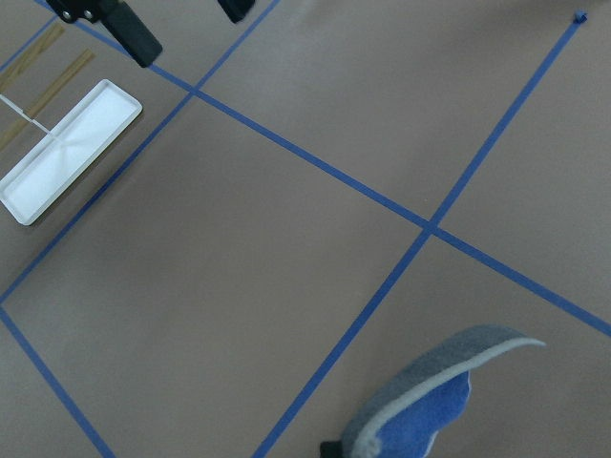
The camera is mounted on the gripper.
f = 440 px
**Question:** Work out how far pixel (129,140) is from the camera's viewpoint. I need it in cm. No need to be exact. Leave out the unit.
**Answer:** 65

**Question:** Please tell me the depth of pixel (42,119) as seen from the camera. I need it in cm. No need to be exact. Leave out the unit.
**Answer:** 72

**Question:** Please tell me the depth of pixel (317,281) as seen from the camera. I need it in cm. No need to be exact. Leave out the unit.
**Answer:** 48

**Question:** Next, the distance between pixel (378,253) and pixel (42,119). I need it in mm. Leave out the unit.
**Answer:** 597

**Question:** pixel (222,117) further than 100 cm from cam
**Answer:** Nope

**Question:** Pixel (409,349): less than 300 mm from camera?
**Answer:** Nope

